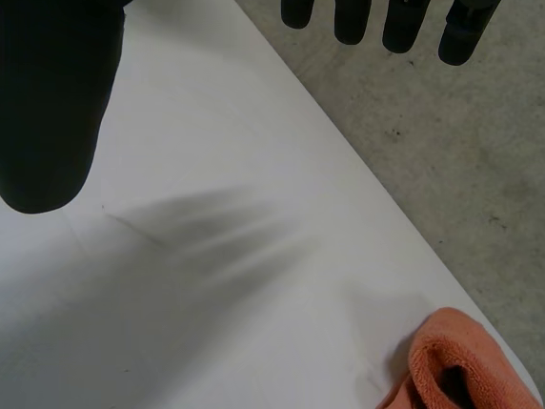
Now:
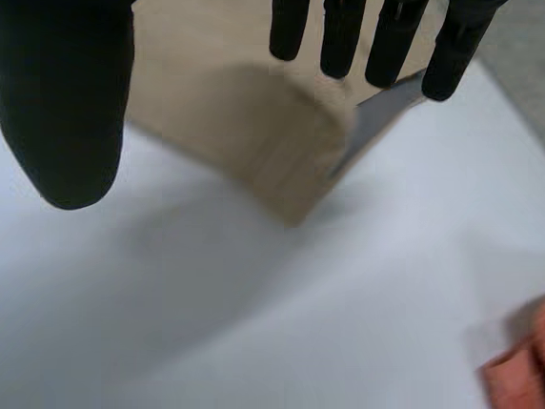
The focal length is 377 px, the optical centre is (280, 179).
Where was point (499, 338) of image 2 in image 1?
[382, 381]
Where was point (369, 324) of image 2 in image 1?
[275, 394]
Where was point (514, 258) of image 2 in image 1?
[386, 305]
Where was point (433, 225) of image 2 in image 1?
[320, 286]
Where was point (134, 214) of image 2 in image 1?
[29, 325]
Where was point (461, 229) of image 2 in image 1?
[343, 286]
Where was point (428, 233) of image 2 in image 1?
[316, 294]
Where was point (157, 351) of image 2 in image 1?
out of view
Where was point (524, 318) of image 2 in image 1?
[400, 358]
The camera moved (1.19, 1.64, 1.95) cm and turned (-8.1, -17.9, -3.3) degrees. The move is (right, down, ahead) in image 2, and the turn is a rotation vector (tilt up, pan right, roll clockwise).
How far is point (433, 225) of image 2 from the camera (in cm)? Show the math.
In image 1: (320, 286)
Lens distortion: small
Without the rotation = (320, 286) rotated by (8.1, 17.9, 3.3) degrees = (439, 242)
Disparity in y = 242 - 225 = 17 px
Pixels from centre = 242 - 179 = 63 px
Depth = (focal length * move down - pixels from centre * move ahead) / disparity = (377 * 1.64 - 63 * 1.95) / 17 = (618.28 - 122.85) / 17 = 495.43 / 17 = 29.1 cm
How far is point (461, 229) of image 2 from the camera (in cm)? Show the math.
In image 1: (343, 286)
Lens distortion: small
Without the rotation = (343, 286) rotated by (8.1, 17.9, 3.3) degrees = (465, 245)
Disparity in y = 245 - 229 = 16 px
Pixels from centre = 245 - 179 = 66 px
Depth = (focal length * move down - pixels from centre * move ahead) / disparity = (377 * 1.64 - 66 * 1.95) / 16 = (618.28 - 128.7) / 16 = 489.58 / 16 = 30.6 cm
